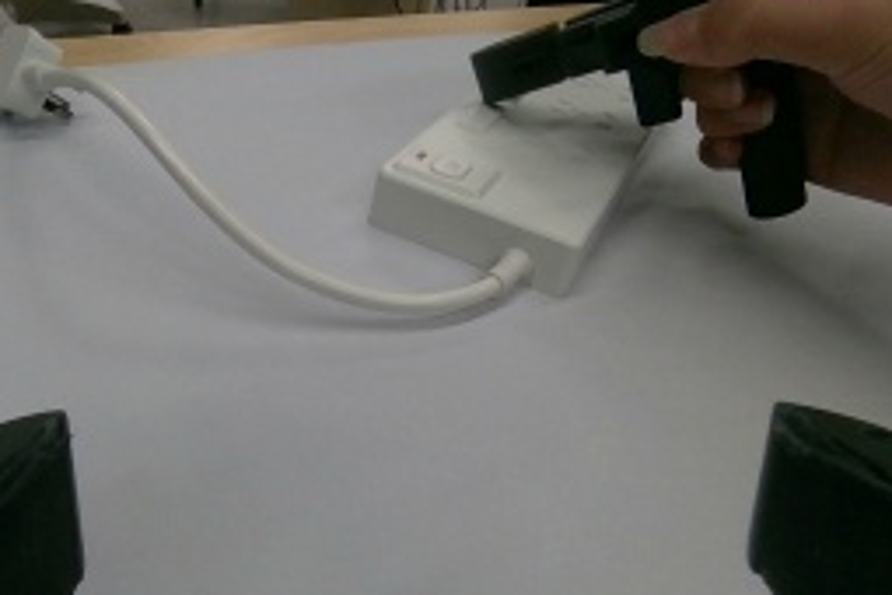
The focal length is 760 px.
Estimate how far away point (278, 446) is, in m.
0.227
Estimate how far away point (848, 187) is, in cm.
31.9
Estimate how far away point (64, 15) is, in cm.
190.0
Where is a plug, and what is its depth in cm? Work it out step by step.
Location: (22, 54)
Edge pixels: (26, 26), (26, 117)
Span in pixels = 117 - 26 = 91 px
Physical span ≈ 3.8 cm
Depth = focal length · physical span / span in pixels = 760 · 3.8 / 91 = 31.7 cm
